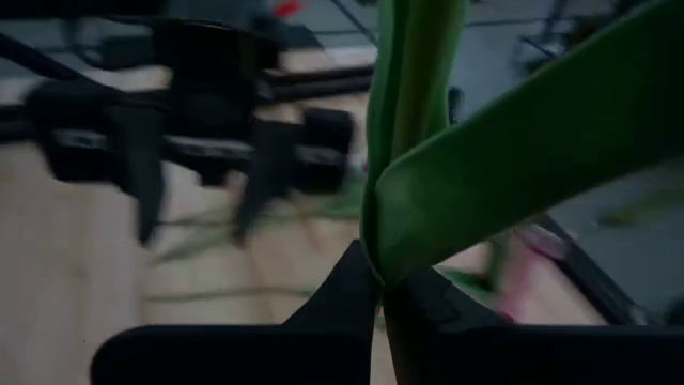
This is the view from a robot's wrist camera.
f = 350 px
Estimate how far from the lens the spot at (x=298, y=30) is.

2624 mm

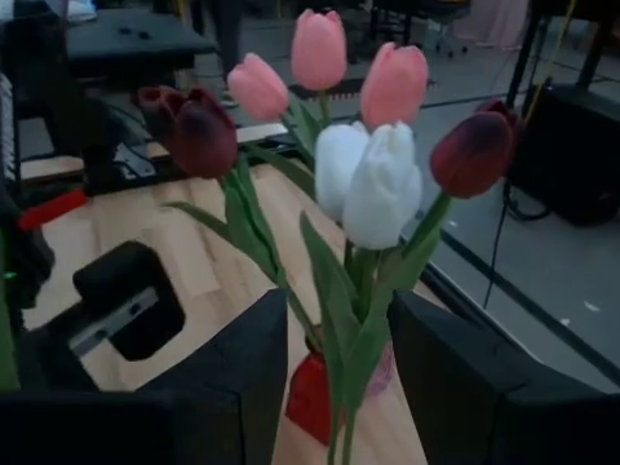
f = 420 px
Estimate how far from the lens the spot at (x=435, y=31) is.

4808 mm

